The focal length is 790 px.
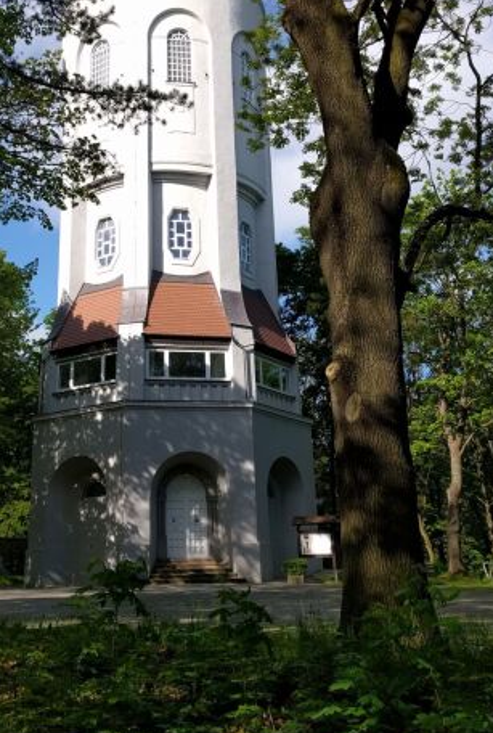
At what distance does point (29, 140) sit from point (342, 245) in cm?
608

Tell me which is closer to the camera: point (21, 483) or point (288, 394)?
point (288, 394)

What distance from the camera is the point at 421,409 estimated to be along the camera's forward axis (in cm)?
3164

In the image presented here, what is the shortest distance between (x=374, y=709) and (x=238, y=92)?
91.2ft

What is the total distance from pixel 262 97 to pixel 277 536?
772 inches

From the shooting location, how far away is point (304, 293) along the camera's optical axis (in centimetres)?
3856

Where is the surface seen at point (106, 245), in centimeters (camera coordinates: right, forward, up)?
(-502, 2799, 437)

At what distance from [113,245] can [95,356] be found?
4.19 metres

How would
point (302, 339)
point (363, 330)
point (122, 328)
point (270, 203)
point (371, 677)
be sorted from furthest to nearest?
1. point (302, 339)
2. point (270, 203)
3. point (122, 328)
4. point (363, 330)
5. point (371, 677)

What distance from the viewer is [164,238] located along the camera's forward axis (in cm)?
2743

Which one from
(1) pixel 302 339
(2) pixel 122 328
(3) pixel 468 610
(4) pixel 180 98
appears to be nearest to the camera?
(4) pixel 180 98

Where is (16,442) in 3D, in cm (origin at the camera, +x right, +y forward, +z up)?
(-1110, 3788, -367)

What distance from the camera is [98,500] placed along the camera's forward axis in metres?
26.7

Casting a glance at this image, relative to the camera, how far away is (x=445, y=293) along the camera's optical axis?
93.1 ft

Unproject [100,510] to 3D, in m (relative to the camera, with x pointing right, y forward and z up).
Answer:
(-4.90, 26.57, -4.78)

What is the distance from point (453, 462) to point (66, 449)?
13.7 meters

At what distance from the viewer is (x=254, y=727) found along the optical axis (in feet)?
14.4

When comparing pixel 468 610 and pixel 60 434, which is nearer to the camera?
pixel 468 610

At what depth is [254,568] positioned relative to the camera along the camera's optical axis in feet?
82.4

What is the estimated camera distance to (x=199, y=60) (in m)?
28.8

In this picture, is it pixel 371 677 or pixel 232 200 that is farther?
pixel 232 200

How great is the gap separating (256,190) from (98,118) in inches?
737

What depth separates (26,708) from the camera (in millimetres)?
4827
